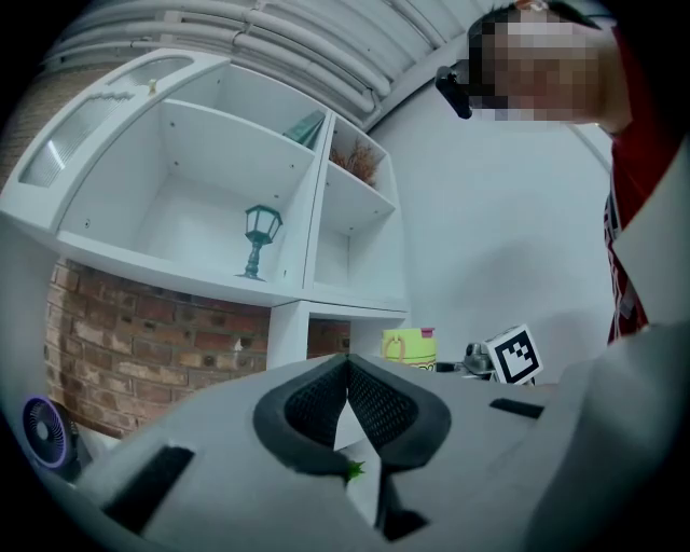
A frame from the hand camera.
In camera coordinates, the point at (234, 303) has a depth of 0.42 m.
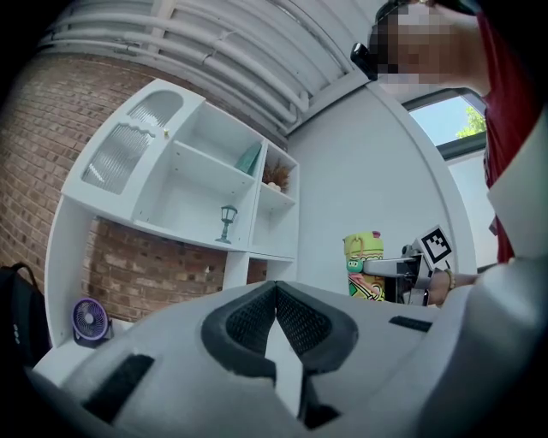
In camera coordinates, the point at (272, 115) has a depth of 1.10 m.
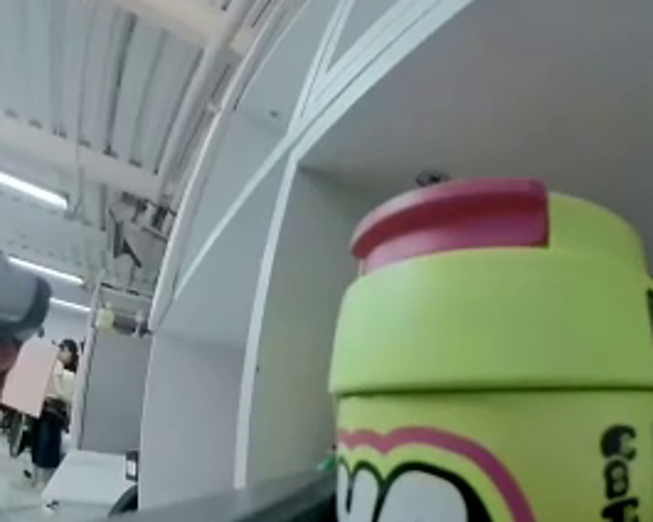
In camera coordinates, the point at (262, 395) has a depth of 0.13 m.
